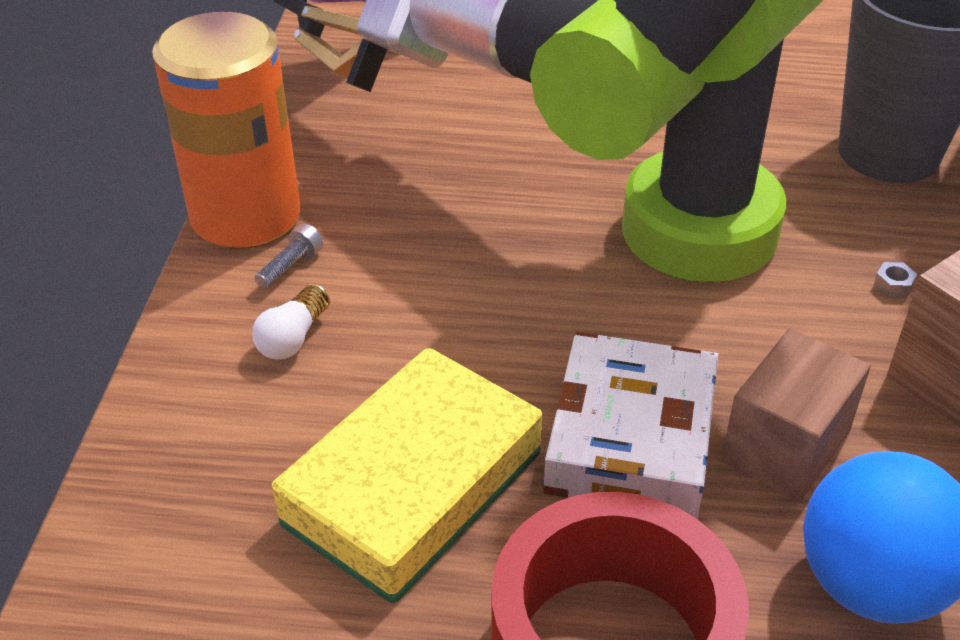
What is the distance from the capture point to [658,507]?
1.633ft

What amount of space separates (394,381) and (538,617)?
13.4 centimetres

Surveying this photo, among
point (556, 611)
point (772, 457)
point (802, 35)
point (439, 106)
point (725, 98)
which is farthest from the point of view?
point (802, 35)

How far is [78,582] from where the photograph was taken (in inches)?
20.82

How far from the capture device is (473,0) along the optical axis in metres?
0.63

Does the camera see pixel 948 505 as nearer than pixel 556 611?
Yes

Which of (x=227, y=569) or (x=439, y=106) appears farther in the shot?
(x=439, y=106)

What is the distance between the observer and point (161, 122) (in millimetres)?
2076

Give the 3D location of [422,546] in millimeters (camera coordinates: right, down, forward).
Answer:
(-25, 99, 515)

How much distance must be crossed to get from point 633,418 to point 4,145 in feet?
5.74

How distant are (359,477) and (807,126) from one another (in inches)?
16.52

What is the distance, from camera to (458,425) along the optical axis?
1.817 ft

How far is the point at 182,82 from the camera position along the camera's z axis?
2.019 ft

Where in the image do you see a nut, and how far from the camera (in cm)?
(895, 280), 67.2 cm

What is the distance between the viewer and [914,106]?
692 mm

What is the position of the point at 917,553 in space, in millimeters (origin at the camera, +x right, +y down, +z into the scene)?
(172, 92, 466)

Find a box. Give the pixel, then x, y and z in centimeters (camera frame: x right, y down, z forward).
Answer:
[632, 421], at (7.2, 4.8, 56.1)

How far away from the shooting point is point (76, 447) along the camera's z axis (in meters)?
1.54

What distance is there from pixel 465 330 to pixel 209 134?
0.17 meters
